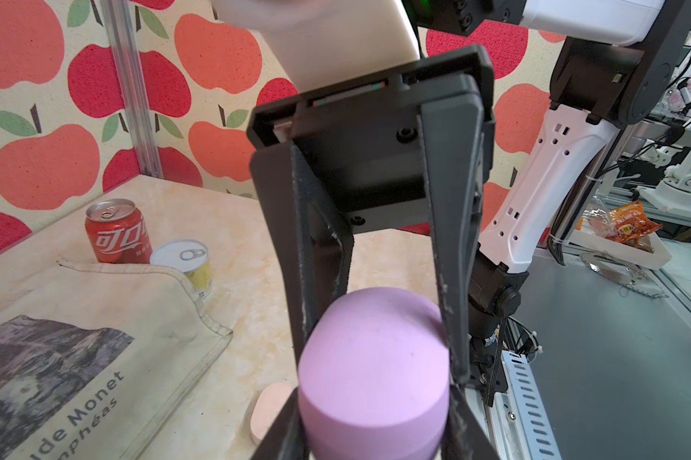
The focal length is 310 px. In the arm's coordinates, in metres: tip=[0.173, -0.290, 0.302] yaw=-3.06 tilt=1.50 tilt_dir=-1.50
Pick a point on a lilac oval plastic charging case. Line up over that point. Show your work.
Lilac oval plastic charging case: at (374, 363)
Spot straight below the gripper: (373, 398)
Error right in the picture ~ -0.003 m
Error up in the picture ~ -0.005 m (as if seen from straight overhead; perspective puts the point's pixel above the landing spot)
Picture right, in the arm's axes = (cos(yaw), sin(yaw)) = (cos(-3.06), sin(-3.06)) = (-0.997, -0.082)
Picture up, in the arm's axes = (-sin(yaw), cos(yaw)) = (0.082, -0.997)
Move = error right * picture right + error up * picture up = -0.003 * (-0.997, -0.082) + (-0.005) * (0.082, -0.997) = (0.003, 0.005) m
Target = tip + move = (0.173, -0.290) + (0.003, 0.005) = (0.176, -0.285) m
Length of the move = sqrt(0.003**2 + 0.005**2) = 0.006 m
Lined up to begin with (within 0.02 m)? 0.006 < 0.02, so yes
